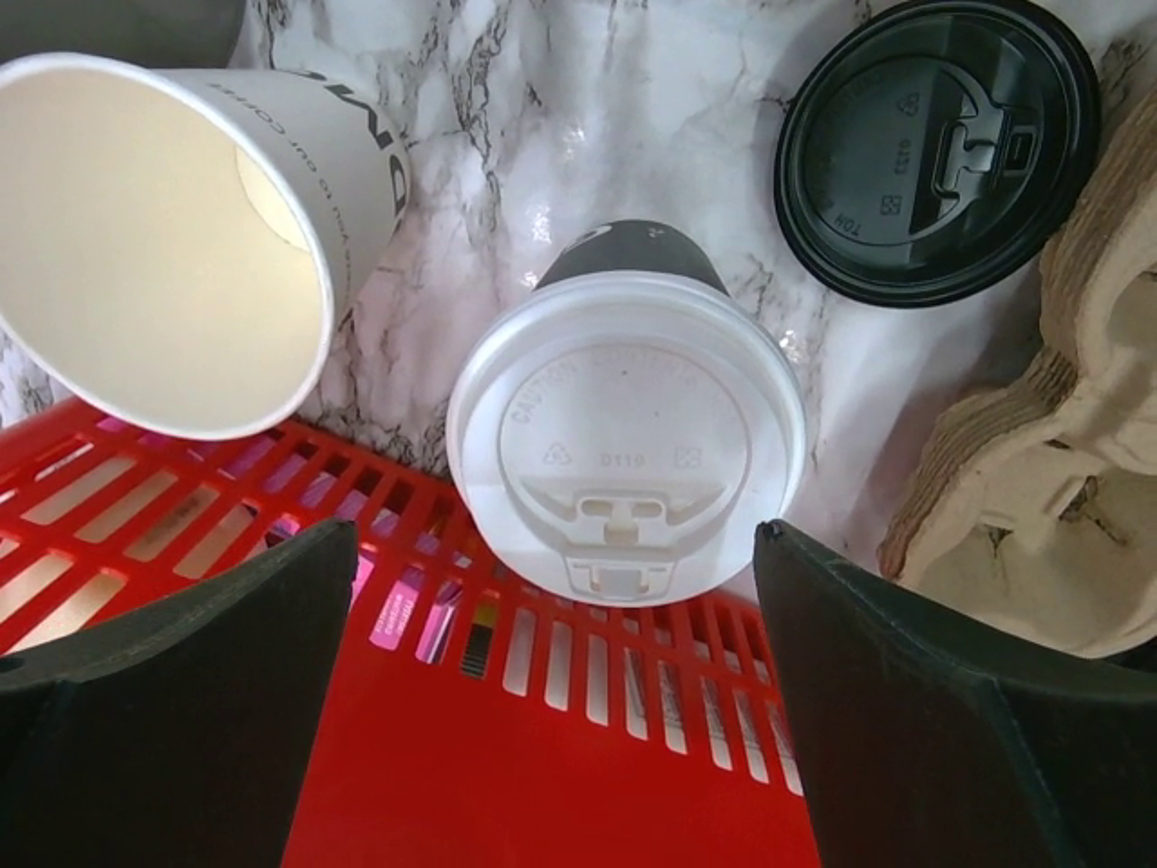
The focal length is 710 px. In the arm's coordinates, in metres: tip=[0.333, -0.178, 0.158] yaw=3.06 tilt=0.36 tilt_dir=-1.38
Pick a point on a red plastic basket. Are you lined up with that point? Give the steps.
Red plastic basket: at (519, 727)
Going straight down, the gripper lands at: (567, 468)
Offset right in the picture ~ -0.016 m
Offset up in the picture ~ -0.096 m
Picture right, in the arm's axes = (cos(yaw), sin(yaw)) = (cos(3.06), sin(3.06)) = (-0.997, 0.082)
Picture up, in the arm's axes = (-sin(yaw), cos(yaw)) = (-0.082, -0.997)
Move = offset right * picture right + offset up * picture up = -0.016 * (-0.997, 0.082) + (-0.096) * (-0.082, -0.997) = (0.024, 0.094) m
New position = tip + move = (0.333, -0.178) + (0.024, 0.094) = (0.357, -0.084) m
Length of the move = sqrt(0.024**2 + 0.094**2) = 0.097 m
Lined up (within 0.02 m)? 0.097 >= 0.02, so no
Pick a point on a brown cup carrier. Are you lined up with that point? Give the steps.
Brown cup carrier: at (1025, 519)
Going straight down, the gripper lands at: (567, 468)
Offset right in the picture ~ 0.173 m
Offset up in the picture ~ -0.080 m
Picture right, in the arm's axes = (cos(yaw), sin(yaw)) = (cos(3.06), sin(3.06)) = (-0.997, 0.082)
Picture up, in the arm's axes = (-sin(yaw), cos(yaw)) = (-0.082, -0.997)
Move = offset right * picture right + offset up * picture up = 0.173 * (-0.997, 0.082) + (-0.080) * (-0.082, -0.997) = (-0.166, 0.094) m
New position = tip + move = (0.333, -0.178) + (-0.166, 0.094) = (0.167, -0.084) m
Length of the move = sqrt((-0.166)**2 + 0.094**2) = 0.191 m
Lined up (within 0.02 m)? 0.191 >= 0.02, so no
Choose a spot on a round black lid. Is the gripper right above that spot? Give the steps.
Round black lid: at (937, 143)
Going straight down, the gripper lands at: (567, 468)
Offset right in the picture ~ 0.106 m
Offset up in the picture ~ 0.061 m
Picture right, in the arm's axes = (cos(yaw), sin(yaw)) = (cos(3.06), sin(3.06)) = (-0.997, 0.082)
Picture up, in the arm's axes = (-sin(yaw), cos(yaw)) = (-0.082, -0.997)
Move = offset right * picture right + offset up * picture up = 0.106 * (-0.997, 0.082) + 0.061 * (-0.082, -0.997) = (-0.111, -0.052) m
New position = tip + move = (0.333, -0.178) + (-0.111, -0.052) = (0.222, -0.230) m
Length of the move = sqrt((-0.111)**2 + (-0.052)**2) = 0.123 m
Lined up (within 0.02 m)? 0.123 >= 0.02, so no
